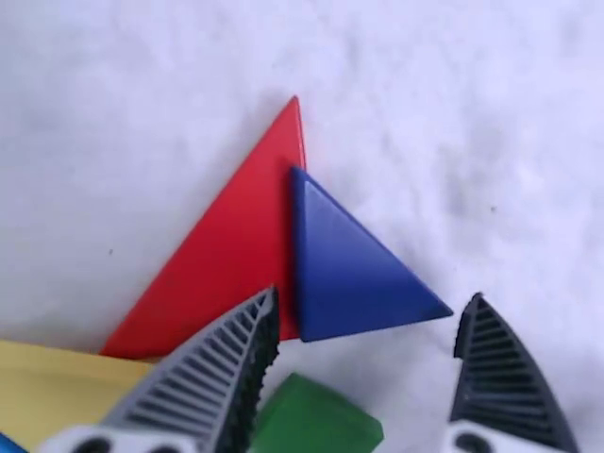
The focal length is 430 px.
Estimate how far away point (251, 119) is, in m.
0.11
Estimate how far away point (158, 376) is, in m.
0.09
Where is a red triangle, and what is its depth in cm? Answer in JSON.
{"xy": [226, 255], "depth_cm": 11.7}
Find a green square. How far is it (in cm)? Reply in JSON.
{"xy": [317, 425], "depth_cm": 13.2}
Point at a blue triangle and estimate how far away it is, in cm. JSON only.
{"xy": [349, 270], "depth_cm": 11.6}
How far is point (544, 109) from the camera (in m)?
0.11
